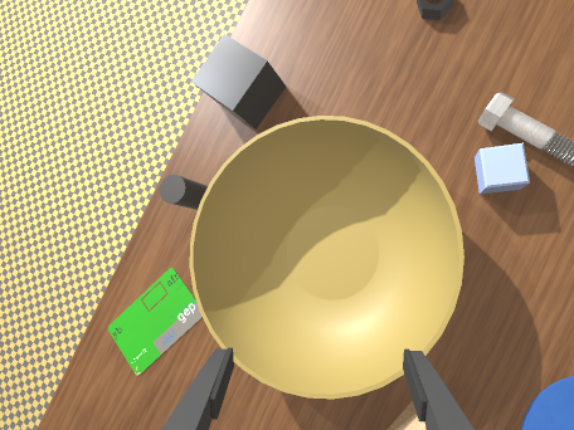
Looking through the camera, point column 419, row 167 is about 0.258 meters away.
Looking at the bowl @ column 326, row 257 and the cube @ column 501, row 169, the one further back is the bowl.
The depth of the bolt @ column 549, row 141 is 0.262 meters.
Point column 319, row 291 appears at a camera distance of 0.315 meters.
